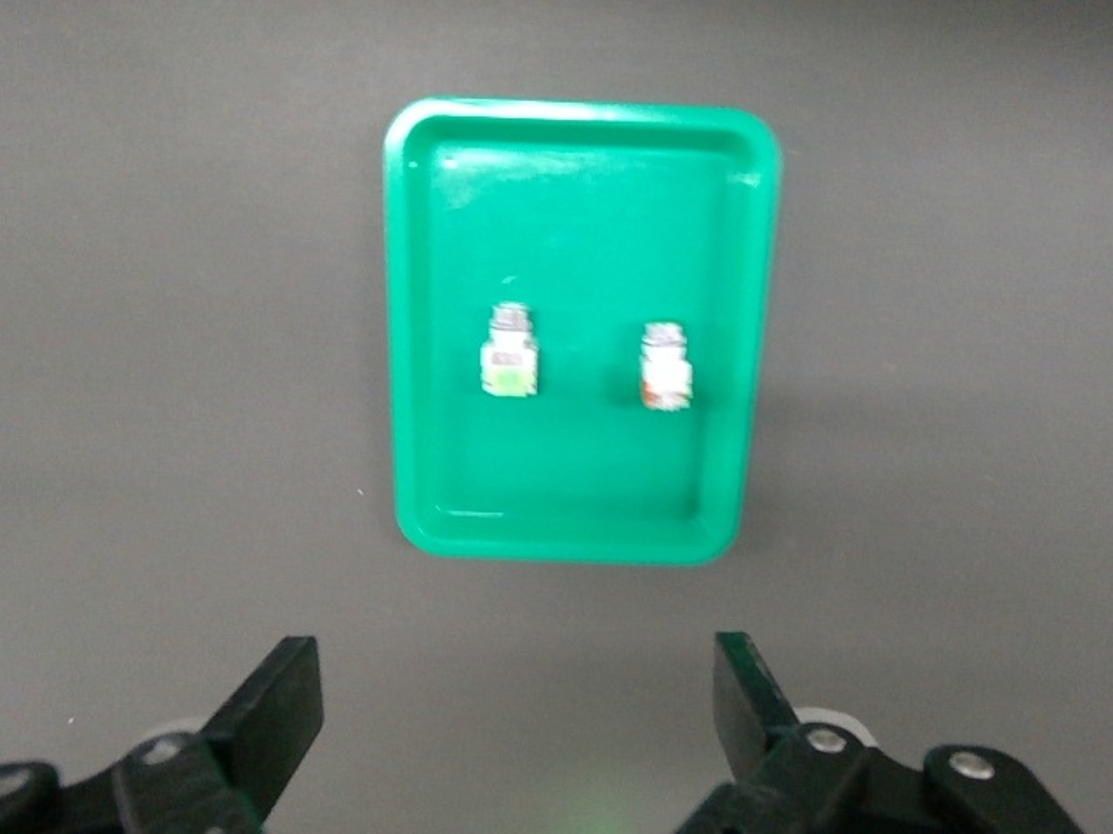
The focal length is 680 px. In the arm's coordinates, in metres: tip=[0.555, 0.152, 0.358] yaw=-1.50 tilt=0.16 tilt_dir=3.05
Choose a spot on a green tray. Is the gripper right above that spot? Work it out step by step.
Green tray: at (435, 261)
Spot straight below the gripper: (560, 387)
Offset right in the picture ≈ -0.090 m
Offset up in the picture ≈ 0.097 m
Picture right, in the arm's axes = (cos(yaw), sin(yaw)) = (cos(-1.50), sin(-1.50)) = (0.071, -0.997)
Picture up, in the arm's axes = (-sin(yaw), cos(yaw)) = (0.997, 0.071)
Move = offset right · picture right + offset up · picture up = -0.090 · (0.071, -0.997) + 0.097 · (0.997, 0.071) = (0.090, 0.097) m
Target = tip + move = (0.555, 0.152) + (0.090, 0.097) = (0.645, 0.249) m
Length of the move = √(0.090² + 0.097²) = 0.132 m
Lined up (within 0.02 m)? 0.132 ≥ 0.02, so no
